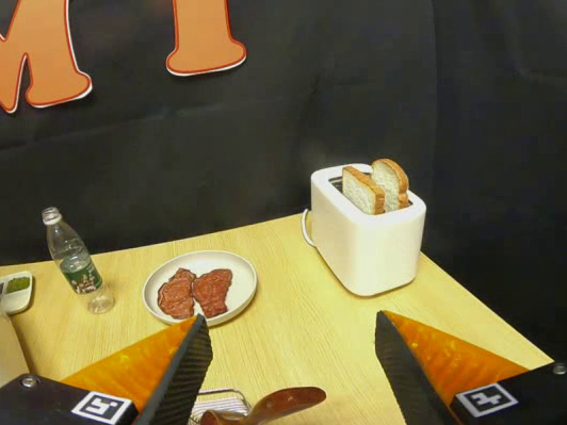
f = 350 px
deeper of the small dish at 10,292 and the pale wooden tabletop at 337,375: The small dish
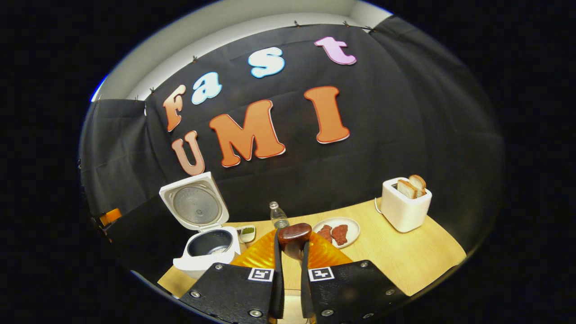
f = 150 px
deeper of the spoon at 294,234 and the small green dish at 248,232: The small green dish
